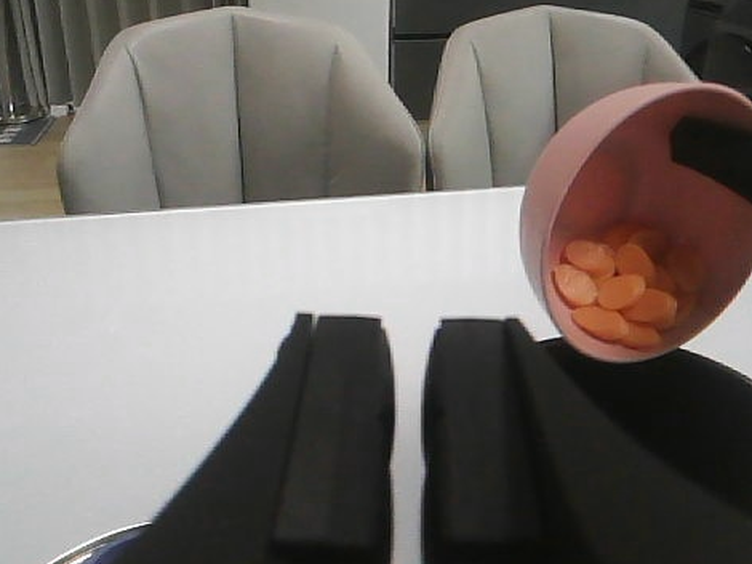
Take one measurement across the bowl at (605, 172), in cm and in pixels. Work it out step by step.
True size ≈ 12.7 cm
Opposite edges: (643, 360), (648, 84)
Size in the image = √((648 − 643)² + (360 − 84)²) = 276 px
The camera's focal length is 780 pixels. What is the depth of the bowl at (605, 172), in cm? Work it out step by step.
Distance = focal length × true size / size in the image = 780 × 12.7 / 276 = 35.9 cm
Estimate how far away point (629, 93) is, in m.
0.357
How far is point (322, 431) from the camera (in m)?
0.086
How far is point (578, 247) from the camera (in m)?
0.382
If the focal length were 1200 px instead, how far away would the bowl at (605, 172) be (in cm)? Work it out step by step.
Distance = focal length × true size / size in the image = 1200 × 12.7 / 276 = 55.2 cm
